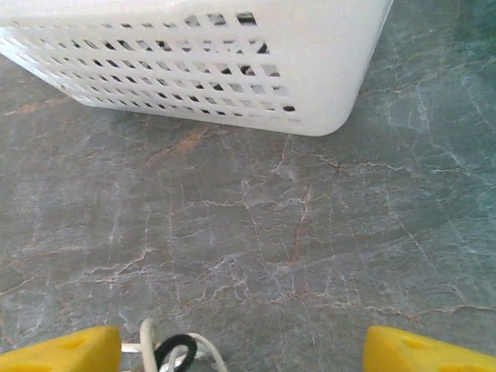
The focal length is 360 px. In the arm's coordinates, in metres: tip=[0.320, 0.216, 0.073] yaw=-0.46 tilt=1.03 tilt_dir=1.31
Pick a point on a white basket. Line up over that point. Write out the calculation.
White basket: at (270, 62)
Spot straight below the gripper: (286, 370)
Error right in the picture ≈ 0.015 m (as if seen from straight overhead; perspective puts the point's pixel left of the landing spot)
Error up in the picture ≈ 0.091 m
Picture right, in the arm's axes = (cos(yaw), sin(yaw)) = (cos(-0.46), sin(-0.46)) = (0.896, -0.444)
Picture up, in the arm's axes = (-sin(yaw), cos(yaw)) = (0.444, 0.896)
Move = error right · picture right + error up · picture up = 0.015 · (0.896, -0.444) + 0.091 · (0.444, 0.896) = (0.054, 0.075) m
New position = tip + move = (0.320, 0.216) + (0.054, 0.075) = (0.374, 0.291) m
Length of the move = √(0.054² + 0.075²) = 0.092 m
Already lined up (within 0.02 m)? 0.092 ≥ 0.02, so no
